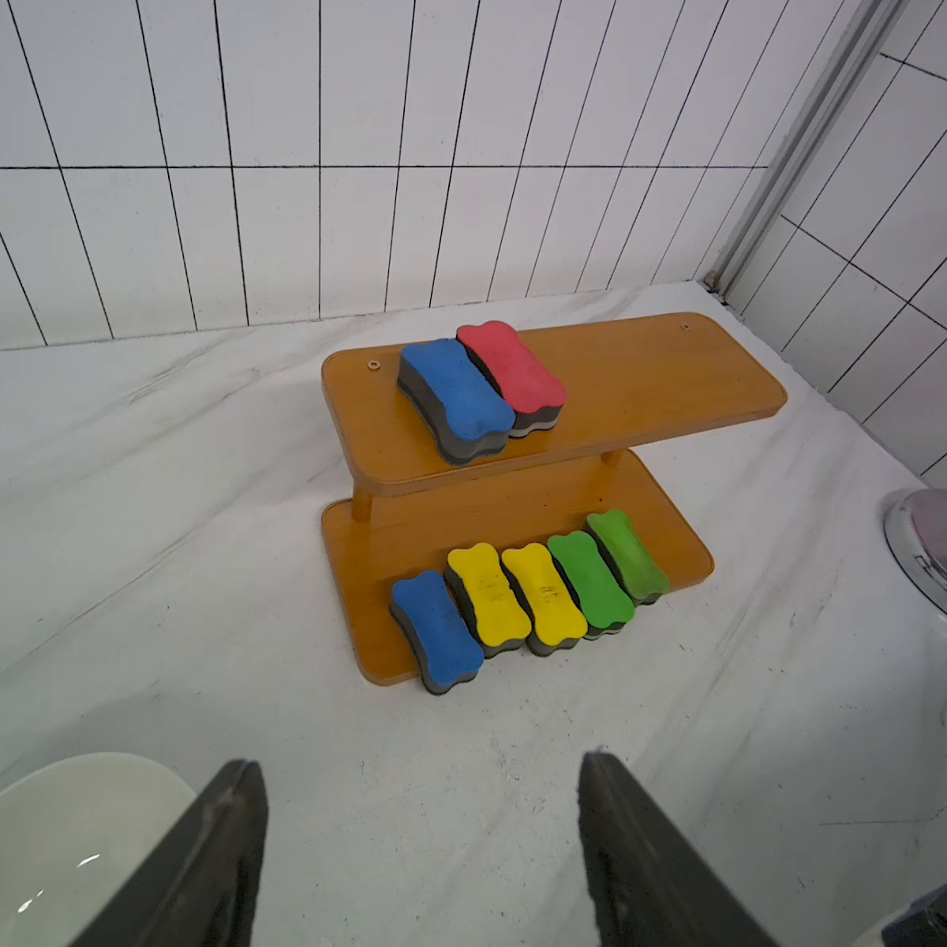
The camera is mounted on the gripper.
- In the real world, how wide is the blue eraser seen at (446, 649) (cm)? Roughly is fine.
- Looks like 4 centimeters.
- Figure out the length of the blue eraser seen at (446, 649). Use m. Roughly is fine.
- Roughly 0.07 meters at its longest.
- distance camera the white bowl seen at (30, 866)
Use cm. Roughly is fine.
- Roughly 25 centimeters.
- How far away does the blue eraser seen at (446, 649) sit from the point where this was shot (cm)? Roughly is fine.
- Its depth is about 32 centimeters.
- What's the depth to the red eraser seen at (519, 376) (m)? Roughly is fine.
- 0.28 meters from the camera.
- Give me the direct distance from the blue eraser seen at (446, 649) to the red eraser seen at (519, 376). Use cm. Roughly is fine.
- ~16 centimeters
